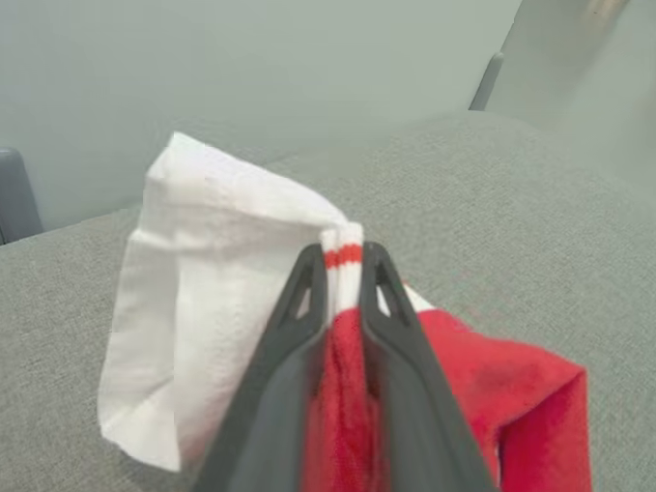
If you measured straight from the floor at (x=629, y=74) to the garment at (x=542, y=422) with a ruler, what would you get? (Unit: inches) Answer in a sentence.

A straight line from the floor at (x=629, y=74) to the garment at (x=542, y=422) would be 92 in long.

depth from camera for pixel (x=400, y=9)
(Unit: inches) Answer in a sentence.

Relative to the camera, pixel (x=400, y=9) sits at a depth of 30 in.

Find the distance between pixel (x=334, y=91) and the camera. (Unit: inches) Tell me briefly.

In camera coordinates, pixel (x=334, y=91) has a depth of 31 in.

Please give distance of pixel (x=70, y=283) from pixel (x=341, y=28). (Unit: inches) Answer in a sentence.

A straight line from pixel (x=70, y=283) to pixel (x=341, y=28) would be 23 in long.

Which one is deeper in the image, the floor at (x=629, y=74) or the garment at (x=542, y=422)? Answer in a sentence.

Of the garment at (x=542, y=422) and the floor at (x=629, y=74), the more remote from the camera is the floor.

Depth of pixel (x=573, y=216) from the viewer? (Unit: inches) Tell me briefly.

The distance between the lens and pixel (x=573, y=216) is 16 in.

